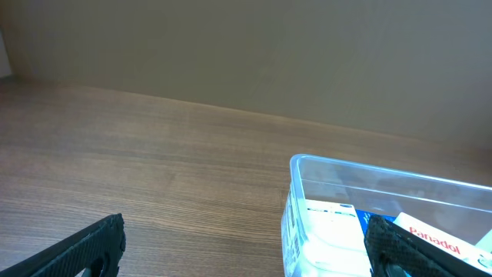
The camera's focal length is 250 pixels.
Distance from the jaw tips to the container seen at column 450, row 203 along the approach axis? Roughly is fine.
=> Roughly 0.19 metres.
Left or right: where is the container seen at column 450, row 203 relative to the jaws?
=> Right.
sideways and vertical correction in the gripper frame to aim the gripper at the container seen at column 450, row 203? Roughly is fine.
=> 0.27 metres to the right and 0.15 metres down.
